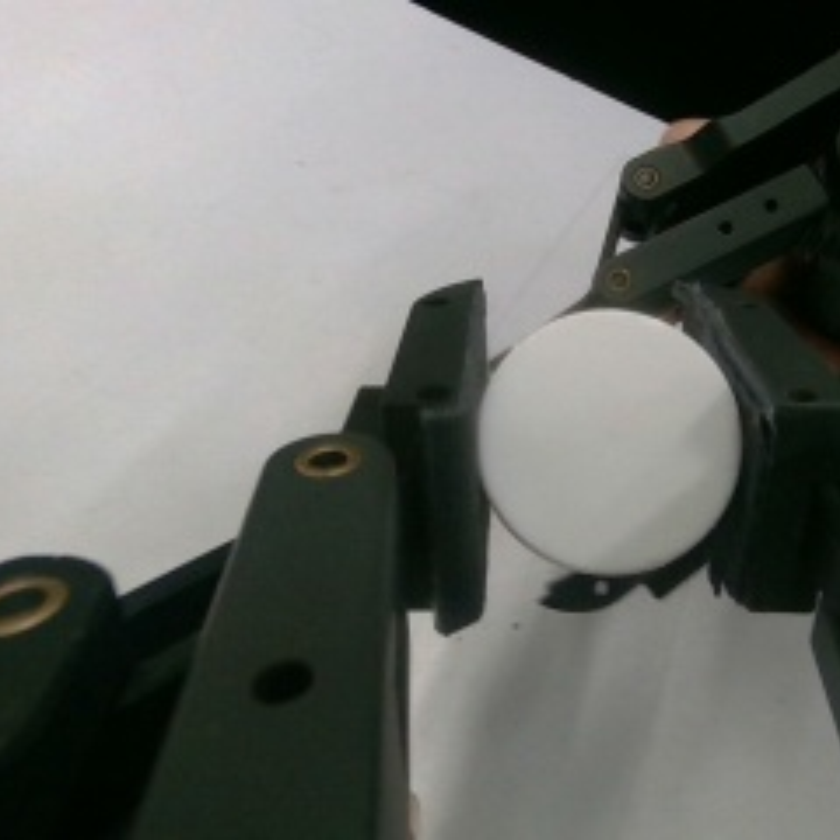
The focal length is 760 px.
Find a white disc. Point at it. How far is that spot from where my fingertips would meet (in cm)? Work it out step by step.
Where the fingertips would meet: at (565, 387), depth ≈ 10.8 cm
White disc: at (610, 435), depth ≈ 9.3 cm
Ahead = object depth - fingertip depth = 9.3 - 10.8 = -1.5 cm
Right of the fingertips ≈ 0.5 cm
Down from the fingertips ≈ 0.7 cm
Distance = √(ahead² + right² + down²) = √((-1.5)² + 0.5² + 0.7²) = 1.7 cm
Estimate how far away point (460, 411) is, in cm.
8.4
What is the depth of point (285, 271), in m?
0.26
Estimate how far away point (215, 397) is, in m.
0.22
